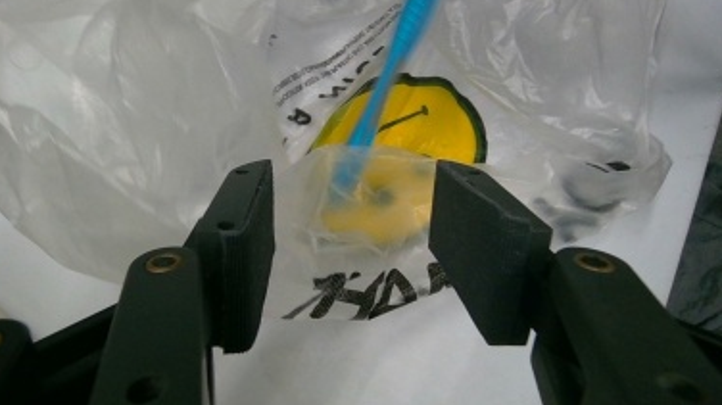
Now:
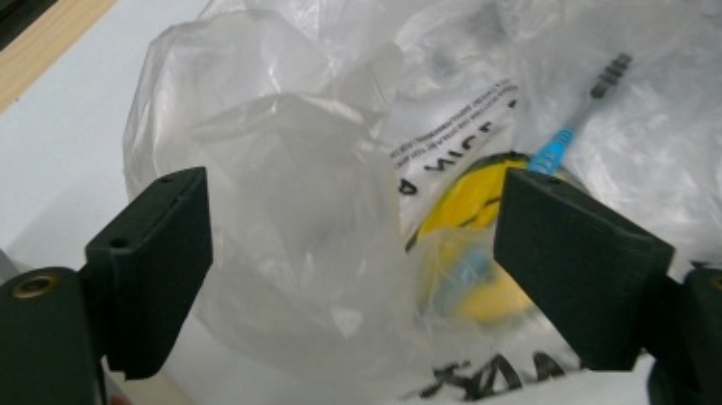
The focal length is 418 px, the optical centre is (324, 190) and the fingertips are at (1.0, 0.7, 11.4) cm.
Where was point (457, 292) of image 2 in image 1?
[349, 208]
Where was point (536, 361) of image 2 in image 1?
[431, 272]
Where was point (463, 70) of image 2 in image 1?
out of view
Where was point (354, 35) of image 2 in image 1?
out of view
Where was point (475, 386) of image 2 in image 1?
[369, 302]
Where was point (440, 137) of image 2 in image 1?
[335, 65]
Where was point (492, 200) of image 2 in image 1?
[386, 126]
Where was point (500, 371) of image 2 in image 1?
[395, 285]
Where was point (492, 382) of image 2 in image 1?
[388, 297]
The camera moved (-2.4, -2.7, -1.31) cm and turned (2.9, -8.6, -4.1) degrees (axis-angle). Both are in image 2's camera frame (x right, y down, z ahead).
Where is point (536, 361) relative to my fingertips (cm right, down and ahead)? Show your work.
In image 1: (431, 272)
Lens distortion: small
Without the rotation = (431, 272) rotated by (-2.9, 8.6, 4.1) degrees = (495, 309)
Parallax in y = 309 - 361 = -52 px
Pixels from centre = 309 - 190 = 119 px
Depth = (focal length * move down - pixels from centre * move ahead) / parallax = (418 * (-2.7) - 119 * (-1.31)) / (-52) = (-1128.6 - (-155.89)) / (-52) = -972.71 / (-52) = 18.7 cm
Right of the camera = (x - centre x) * depth / focal length = (536 - 324) * 18.7 / 418 = 9.5 cm
Down from the camera = (y - centre y) * depth / focal length = (361 - 190) * 18.7 / 418 = 7.6 cm
Offset = (right, down, depth) - fingertips = (9.5, 7.6, 18.7) - (1.0, 0.7, 11.4) = (8.5, 6.9, 7.3) cm
Would the fingertips close on that exact spot? no
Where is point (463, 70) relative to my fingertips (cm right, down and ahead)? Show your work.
In image 1: out of view, so can't triangulate
Depth ~ 27.1 cm
Right of the camera = (x - centre x) * depth / focal length = (463 - 324) * 27.1 / 418 = 9.0 cm
Down from the camera = (y - centre y) * depth / focal length = (70 - 190) * 27.1 / 418 = -7.8 cm
Offset = (right, down, depth) - fingertips = (9.0, -7.8, 27.1) - (1.0, 0.7, 11.4) = (8.0, -8.5, 15.7) cm
Would the fingertips close on that exact spot? no
